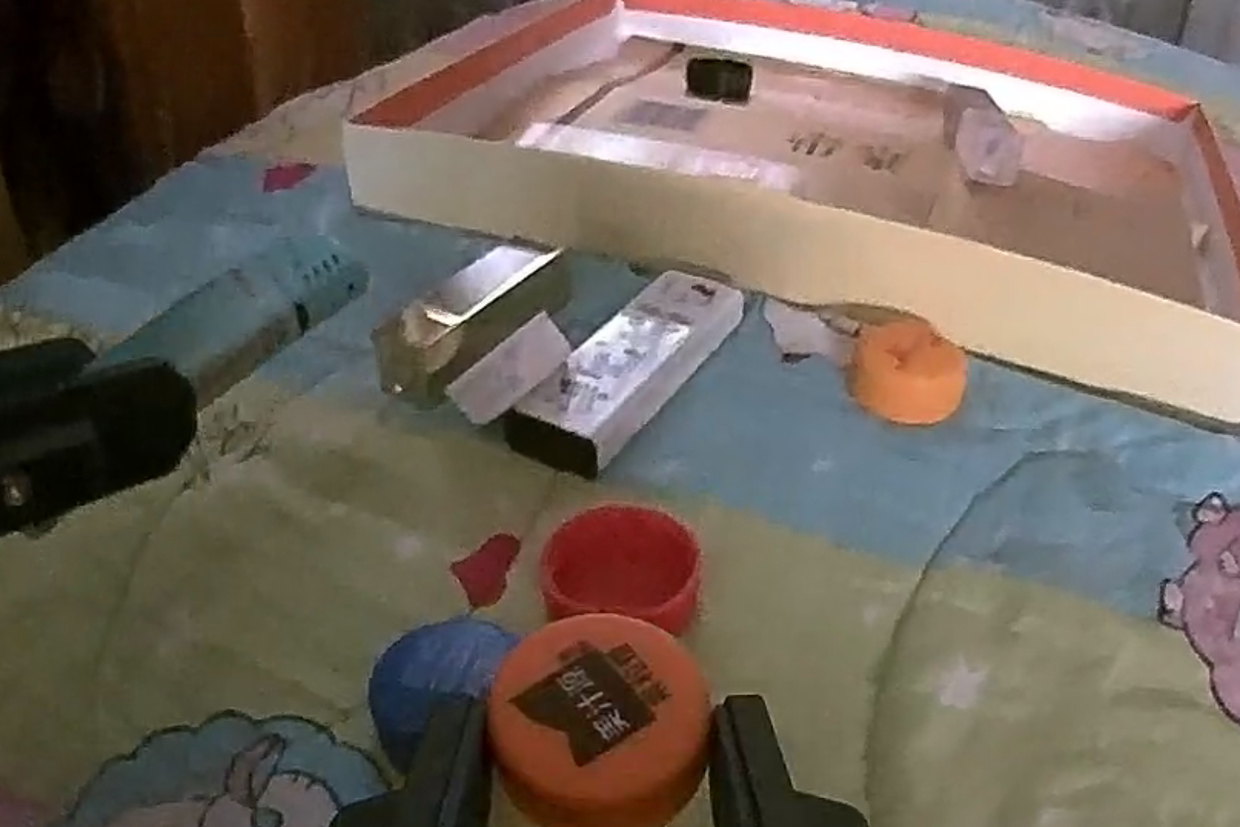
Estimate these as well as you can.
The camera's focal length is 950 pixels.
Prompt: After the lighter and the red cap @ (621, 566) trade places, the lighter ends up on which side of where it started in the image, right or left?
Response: Right

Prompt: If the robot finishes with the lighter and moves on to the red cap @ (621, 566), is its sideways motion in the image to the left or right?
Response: Right

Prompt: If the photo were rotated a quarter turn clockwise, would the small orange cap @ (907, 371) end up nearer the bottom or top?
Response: Bottom

